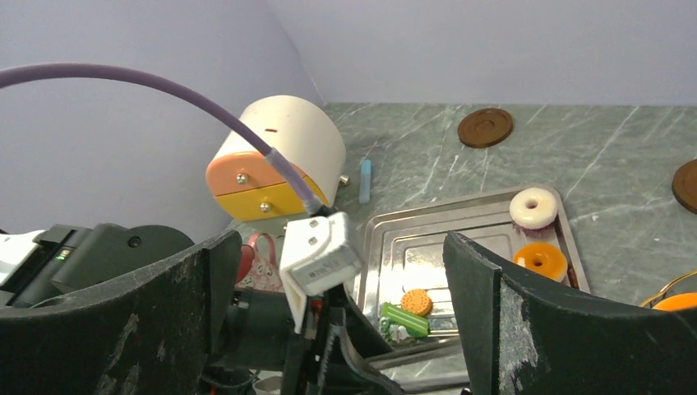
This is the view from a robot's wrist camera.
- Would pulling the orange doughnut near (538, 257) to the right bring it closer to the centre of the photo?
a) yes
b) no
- b
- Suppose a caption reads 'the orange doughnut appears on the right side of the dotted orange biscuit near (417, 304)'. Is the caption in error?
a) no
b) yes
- a
